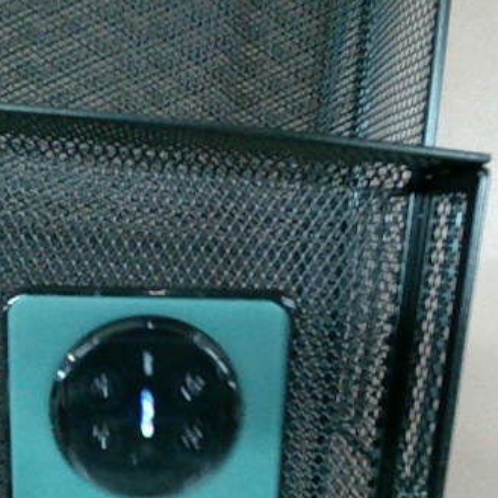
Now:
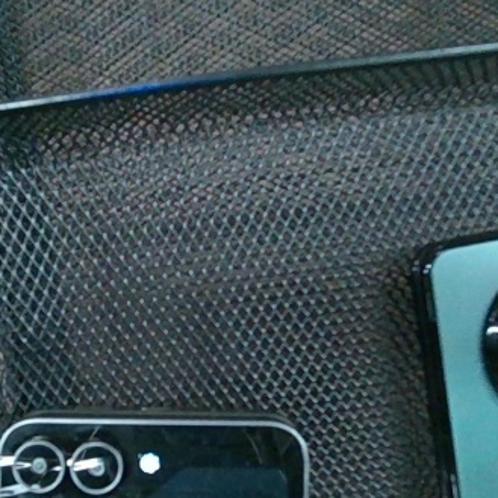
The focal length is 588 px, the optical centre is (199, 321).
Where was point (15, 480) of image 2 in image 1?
out of view
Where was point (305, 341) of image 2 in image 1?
hidden
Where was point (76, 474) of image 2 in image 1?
out of view
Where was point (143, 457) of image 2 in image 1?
out of view
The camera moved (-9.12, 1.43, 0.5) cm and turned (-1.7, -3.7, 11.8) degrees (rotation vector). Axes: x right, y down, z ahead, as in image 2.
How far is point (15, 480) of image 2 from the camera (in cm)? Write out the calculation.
In image 1: out of view, so can't triangulate
Depth by eye ≈ 14.2 cm
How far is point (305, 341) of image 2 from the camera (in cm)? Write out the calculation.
In image 1: hidden, so can't triangulate
Depth by eye ≈ 27.6 cm
